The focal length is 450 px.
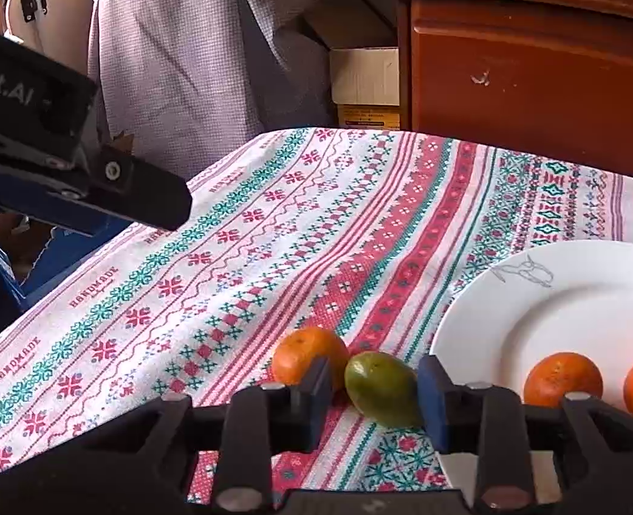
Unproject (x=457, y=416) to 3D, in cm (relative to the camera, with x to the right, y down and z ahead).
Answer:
(3.0, 3.5, 9.1)

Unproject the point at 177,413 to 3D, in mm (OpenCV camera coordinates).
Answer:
(-28, 31, 83)

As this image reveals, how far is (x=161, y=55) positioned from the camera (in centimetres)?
51.1

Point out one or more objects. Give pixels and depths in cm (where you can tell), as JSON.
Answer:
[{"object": "round white ceramic plate", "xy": [579, 295], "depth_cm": 20.3}, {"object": "mandarin", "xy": [308, 352]}, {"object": "oval green fruit", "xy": [384, 387], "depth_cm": 16.2}]

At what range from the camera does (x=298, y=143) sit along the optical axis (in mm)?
389

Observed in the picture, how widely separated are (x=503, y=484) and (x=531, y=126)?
1.054ft

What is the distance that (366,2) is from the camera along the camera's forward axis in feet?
2.351

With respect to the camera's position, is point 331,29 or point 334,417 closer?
point 334,417

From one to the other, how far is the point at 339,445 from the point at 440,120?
28.3 cm

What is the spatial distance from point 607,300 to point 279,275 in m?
0.179

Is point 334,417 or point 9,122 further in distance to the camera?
point 334,417

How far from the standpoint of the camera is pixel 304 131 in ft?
1.300

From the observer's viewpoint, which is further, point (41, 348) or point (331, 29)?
point (331, 29)

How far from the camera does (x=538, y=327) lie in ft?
0.628

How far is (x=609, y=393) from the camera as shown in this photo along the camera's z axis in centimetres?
15.5

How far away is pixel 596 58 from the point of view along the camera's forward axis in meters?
0.254

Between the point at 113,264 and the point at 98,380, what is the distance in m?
0.098

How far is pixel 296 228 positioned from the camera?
29.9 cm
